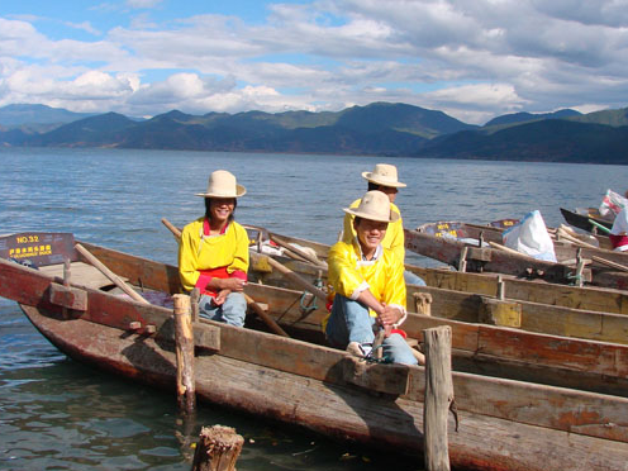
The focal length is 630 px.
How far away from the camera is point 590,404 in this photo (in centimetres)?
514

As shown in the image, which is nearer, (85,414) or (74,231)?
(85,414)

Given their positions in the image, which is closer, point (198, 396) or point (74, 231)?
point (198, 396)

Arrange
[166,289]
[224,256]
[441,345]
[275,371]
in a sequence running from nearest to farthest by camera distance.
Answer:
[441,345] → [275,371] → [224,256] → [166,289]

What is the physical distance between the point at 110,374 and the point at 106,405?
618 mm

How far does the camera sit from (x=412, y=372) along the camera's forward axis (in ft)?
19.1

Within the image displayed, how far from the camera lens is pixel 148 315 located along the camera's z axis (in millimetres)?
7761

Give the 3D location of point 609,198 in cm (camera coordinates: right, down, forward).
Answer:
(815, -103, 1720)

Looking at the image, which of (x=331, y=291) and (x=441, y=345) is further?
(x=331, y=291)

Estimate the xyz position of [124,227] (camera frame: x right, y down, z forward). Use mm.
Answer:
(-7750, -355, 26235)

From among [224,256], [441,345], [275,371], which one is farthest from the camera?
[224,256]

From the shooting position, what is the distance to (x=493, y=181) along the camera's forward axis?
78.5 m

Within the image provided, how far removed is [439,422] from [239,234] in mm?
3755

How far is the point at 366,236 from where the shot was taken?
6.31 meters

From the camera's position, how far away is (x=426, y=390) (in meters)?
5.45

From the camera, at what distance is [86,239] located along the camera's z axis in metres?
22.5

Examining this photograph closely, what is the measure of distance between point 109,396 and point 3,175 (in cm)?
5799

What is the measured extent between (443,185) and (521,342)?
62214mm

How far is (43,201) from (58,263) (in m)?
26.9

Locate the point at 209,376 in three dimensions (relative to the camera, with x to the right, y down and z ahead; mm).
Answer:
(-1183, 1597, 7334)

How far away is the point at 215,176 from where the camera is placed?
7.82 m

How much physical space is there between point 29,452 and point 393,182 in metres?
5.06

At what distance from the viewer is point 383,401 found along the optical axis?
20.0ft
